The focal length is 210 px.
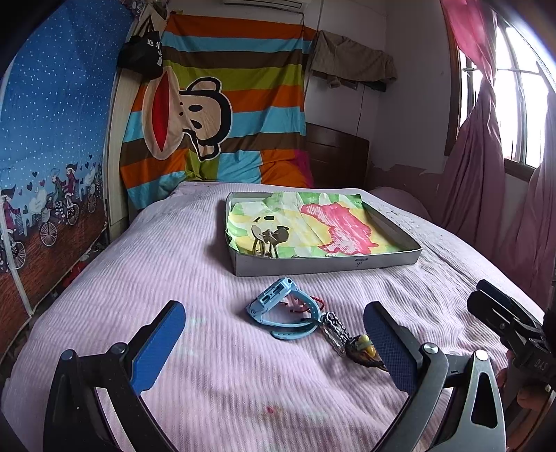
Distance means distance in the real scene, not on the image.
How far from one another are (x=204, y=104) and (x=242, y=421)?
165.1 cm

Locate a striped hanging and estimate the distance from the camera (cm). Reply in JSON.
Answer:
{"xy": [222, 104], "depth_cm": 129.0}

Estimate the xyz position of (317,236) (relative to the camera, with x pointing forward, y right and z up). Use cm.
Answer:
(39.8, 8.1, 1.1)

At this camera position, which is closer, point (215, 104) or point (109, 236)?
point (109, 236)

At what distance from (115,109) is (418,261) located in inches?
59.98

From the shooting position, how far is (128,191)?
3.652 feet

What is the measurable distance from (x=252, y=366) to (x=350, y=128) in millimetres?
1963

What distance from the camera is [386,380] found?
6.22 inches

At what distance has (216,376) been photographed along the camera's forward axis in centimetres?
13.3

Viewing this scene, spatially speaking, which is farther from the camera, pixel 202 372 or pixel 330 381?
pixel 330 381

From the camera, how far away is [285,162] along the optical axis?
1389mm

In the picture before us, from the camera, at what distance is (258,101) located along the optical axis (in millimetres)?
1336

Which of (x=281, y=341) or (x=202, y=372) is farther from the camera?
(x=281, y=341)

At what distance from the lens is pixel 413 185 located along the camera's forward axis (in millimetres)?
1228

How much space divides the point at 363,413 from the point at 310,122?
1.861m

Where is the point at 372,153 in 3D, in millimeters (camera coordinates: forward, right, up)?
(1710, 898, 816)

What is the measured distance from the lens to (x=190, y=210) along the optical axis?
14.63 inches

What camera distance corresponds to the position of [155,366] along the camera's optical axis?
6.9cm
